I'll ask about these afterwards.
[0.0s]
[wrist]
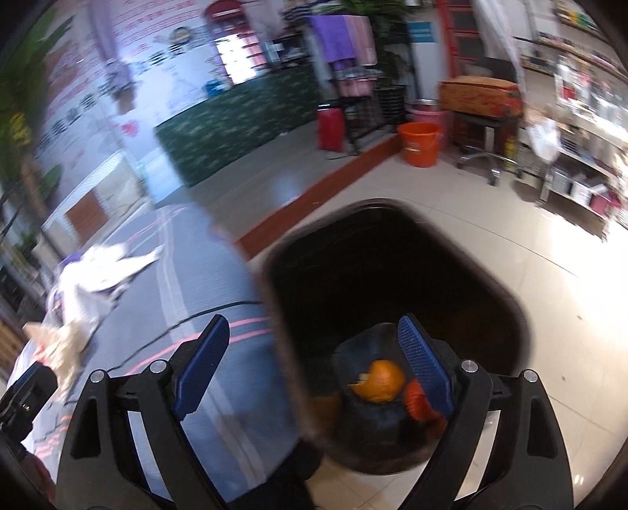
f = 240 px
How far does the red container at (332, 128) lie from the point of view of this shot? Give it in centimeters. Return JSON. {"estimate_cm": 153.8}
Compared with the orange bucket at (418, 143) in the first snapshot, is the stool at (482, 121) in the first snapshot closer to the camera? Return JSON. {"estimate": true}
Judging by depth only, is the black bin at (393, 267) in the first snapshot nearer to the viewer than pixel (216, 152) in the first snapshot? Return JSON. {"estimate": true}
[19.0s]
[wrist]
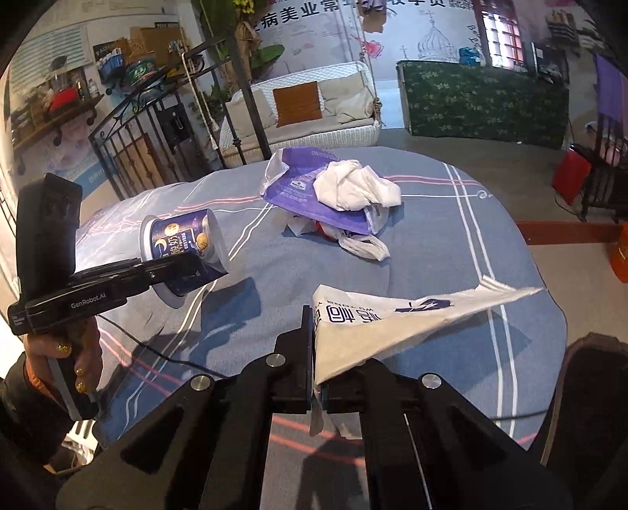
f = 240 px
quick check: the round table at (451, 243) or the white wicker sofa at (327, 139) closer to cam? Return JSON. {"estimate": "round table"}
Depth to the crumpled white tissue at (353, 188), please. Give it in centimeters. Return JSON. {"estimate_cm": 28.2}
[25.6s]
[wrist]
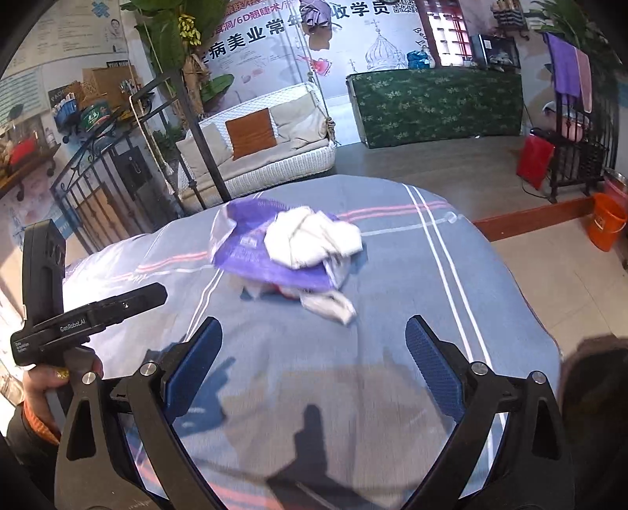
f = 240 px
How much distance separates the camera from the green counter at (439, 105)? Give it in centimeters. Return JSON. {"estimate_cm": 169.4}
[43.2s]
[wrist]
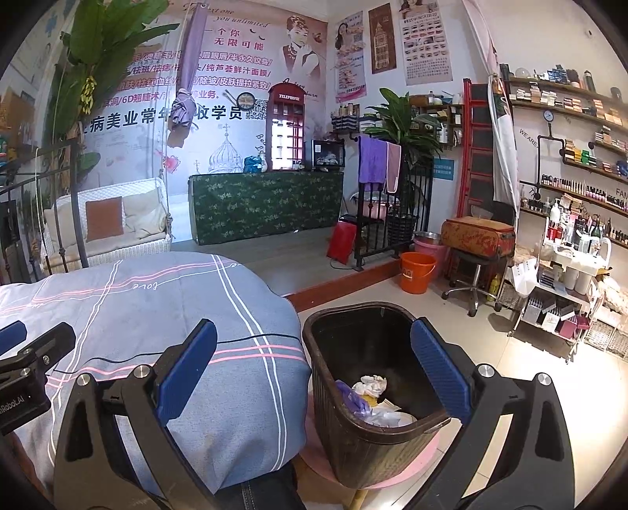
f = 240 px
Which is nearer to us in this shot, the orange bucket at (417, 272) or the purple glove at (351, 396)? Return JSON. {"estimate": "purple glove"}
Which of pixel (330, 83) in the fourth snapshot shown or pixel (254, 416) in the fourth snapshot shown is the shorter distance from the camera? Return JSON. {"estimate": "pixel (254, 416) in the fourth snapshot shown"}
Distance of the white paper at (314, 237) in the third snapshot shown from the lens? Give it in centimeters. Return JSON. {"estimate_cm": 26.2}
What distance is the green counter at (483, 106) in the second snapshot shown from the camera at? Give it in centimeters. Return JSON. {"estimate_cm": 147.3}
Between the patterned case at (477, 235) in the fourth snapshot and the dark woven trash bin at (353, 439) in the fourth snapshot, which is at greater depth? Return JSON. {"estimate": "patterned case"}
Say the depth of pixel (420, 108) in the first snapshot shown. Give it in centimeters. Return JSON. {"estimate_cm": 149.2}
